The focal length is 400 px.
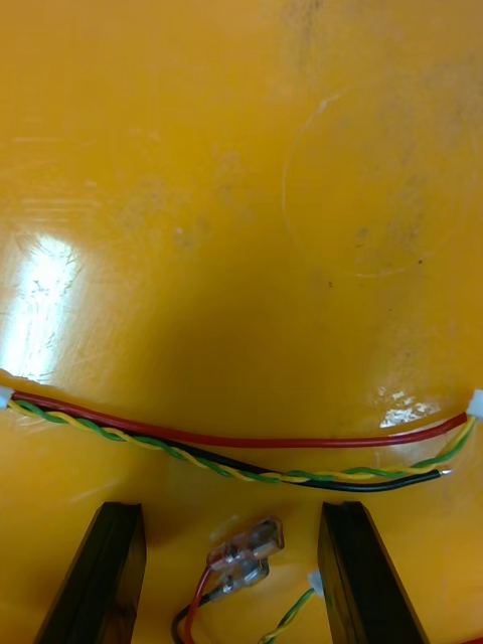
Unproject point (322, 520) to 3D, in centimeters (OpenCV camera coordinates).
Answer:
(2.2, 4.9, 9.7)

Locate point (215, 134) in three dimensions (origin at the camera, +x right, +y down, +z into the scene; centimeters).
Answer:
(-0.3, -3.0, 6.3)

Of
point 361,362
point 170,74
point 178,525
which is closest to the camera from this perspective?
point 170,74

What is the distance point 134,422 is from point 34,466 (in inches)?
1.16

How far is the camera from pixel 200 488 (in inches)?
3.78

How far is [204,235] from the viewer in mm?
70

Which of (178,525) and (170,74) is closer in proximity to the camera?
(170,74)

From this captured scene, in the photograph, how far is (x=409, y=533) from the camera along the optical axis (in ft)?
0.332

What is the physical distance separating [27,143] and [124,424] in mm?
57

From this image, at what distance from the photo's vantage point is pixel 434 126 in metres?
0.062

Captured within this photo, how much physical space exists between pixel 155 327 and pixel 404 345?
0.049m

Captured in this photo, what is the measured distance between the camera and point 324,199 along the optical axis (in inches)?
2.64

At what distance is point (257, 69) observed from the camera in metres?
0.060

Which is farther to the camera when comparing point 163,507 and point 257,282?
point 163,507

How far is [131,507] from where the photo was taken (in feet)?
0.323

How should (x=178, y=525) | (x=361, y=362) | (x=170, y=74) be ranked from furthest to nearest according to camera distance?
(x=178, y=525) → (x=361, y=362) → (x=170, y=74)

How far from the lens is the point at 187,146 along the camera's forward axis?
2.53 inches

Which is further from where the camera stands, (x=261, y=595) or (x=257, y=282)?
(x=261, y=595)

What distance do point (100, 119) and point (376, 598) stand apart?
9.8 cm

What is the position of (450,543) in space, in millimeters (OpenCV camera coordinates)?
(57, 58, 103)

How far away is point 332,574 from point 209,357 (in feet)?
0.184

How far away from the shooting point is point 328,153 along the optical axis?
2.53 inches
